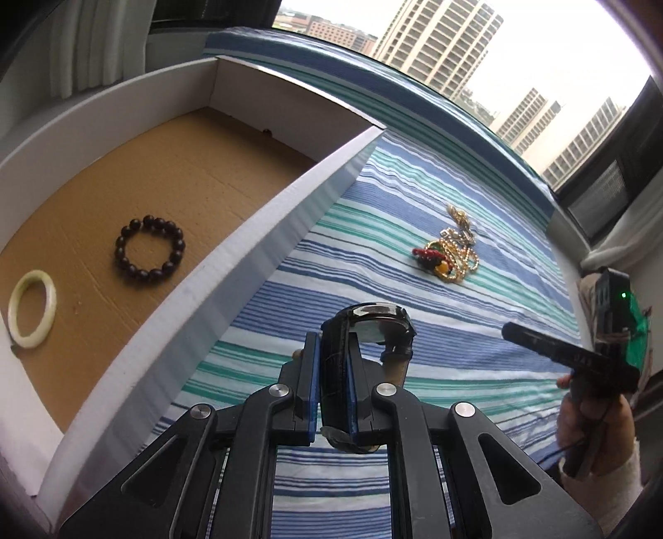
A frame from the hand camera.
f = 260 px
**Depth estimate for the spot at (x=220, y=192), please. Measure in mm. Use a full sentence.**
The distance from the camera to the spot at (x=220, y=192) is 256 mm.

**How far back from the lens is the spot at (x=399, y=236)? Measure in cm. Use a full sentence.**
Along the camera's viewing axis, the spot at (x=399, y=236) is 33.1 cm out.

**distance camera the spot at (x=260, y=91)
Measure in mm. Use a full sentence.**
The spot at (x=260, y=91) appears at a camera distance of 285 mm.

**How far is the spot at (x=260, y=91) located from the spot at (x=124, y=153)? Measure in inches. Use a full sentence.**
The straight-line distance between the spot at (x=260, y=91) and the spot at (x=124, y=153) is 8.2 in.

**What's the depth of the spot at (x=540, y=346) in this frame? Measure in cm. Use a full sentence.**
From the viewpoint of this photo, the spot at (x=540, y=346) is 16.8 cm away.

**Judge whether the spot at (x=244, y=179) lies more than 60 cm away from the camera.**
no

